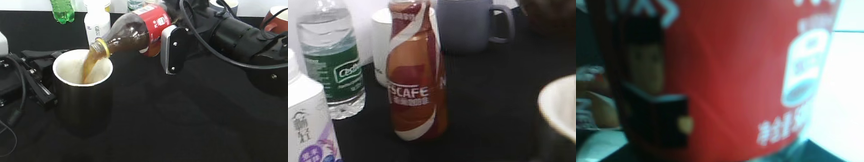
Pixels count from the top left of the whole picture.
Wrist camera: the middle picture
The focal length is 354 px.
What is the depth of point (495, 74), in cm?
45.9
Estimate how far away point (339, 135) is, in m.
0.366
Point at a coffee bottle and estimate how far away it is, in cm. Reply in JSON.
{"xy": [413, 58], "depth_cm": 30.6}
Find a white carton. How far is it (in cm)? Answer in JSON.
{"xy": [290, 131], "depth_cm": 24.1}
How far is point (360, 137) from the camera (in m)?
0.357
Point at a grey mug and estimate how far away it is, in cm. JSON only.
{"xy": [466, 17], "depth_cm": 50.6}
